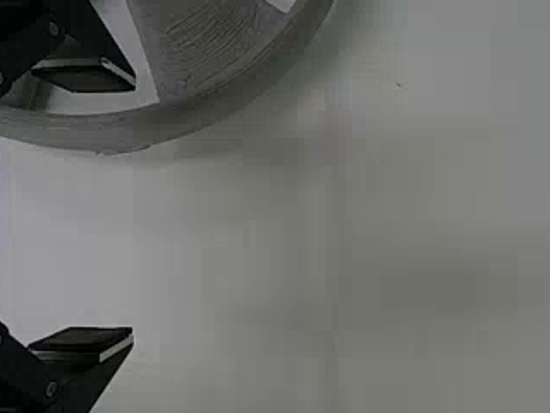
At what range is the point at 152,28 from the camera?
0.23m

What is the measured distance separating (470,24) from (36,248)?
316mm

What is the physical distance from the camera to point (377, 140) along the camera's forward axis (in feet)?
0.78

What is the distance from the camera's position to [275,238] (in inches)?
9.41

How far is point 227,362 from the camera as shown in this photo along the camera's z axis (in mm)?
240

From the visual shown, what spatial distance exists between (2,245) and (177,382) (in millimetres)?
139

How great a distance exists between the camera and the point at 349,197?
0.24 metres

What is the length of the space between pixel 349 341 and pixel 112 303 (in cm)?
15.3

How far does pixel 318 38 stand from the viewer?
0.24m

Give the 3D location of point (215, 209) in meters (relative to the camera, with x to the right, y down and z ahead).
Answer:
(-0.037, 0.002, 0.240)

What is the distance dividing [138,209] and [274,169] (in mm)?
89

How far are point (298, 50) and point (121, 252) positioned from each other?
0.16 m

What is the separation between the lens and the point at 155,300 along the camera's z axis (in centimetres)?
24.1

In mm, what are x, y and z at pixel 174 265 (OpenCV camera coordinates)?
(-63, 38, 240)

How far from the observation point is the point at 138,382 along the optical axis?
0.790 ft

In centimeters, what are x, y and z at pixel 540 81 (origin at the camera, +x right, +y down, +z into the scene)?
(18.0, -8.5, 23.6)

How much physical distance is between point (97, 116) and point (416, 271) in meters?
0.21

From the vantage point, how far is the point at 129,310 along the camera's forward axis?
0.24m
